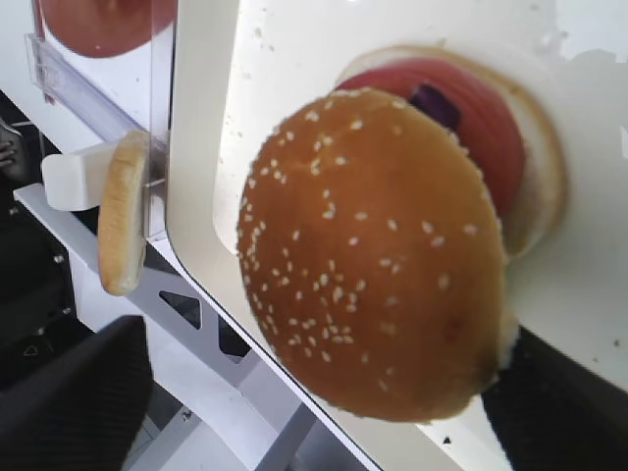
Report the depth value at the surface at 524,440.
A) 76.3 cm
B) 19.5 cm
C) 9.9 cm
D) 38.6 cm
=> C)
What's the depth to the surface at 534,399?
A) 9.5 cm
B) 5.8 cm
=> A)
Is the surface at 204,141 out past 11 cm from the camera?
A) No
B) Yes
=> B)
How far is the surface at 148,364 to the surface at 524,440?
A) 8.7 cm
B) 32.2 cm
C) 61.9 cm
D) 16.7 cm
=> A)
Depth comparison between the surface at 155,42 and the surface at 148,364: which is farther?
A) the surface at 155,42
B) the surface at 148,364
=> A)
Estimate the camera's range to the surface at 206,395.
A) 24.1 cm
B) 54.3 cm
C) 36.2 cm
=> B)
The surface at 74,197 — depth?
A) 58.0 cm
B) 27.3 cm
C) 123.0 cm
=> B)
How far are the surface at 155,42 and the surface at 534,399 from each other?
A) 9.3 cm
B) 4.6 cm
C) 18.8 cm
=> C)
